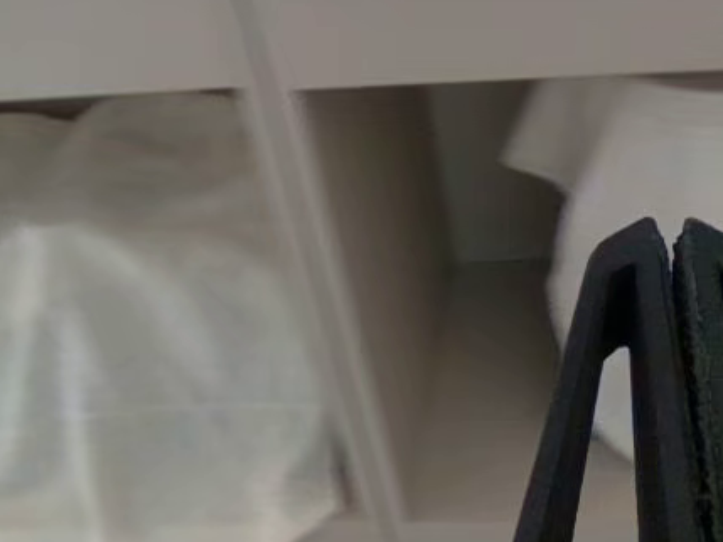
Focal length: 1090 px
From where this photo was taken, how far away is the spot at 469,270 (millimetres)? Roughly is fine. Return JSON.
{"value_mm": 1104}

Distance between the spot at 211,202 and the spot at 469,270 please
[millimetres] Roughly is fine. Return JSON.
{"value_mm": 301}

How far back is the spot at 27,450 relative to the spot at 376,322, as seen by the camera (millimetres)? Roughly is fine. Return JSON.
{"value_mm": 131}

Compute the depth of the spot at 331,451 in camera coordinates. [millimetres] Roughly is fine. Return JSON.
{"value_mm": 903}

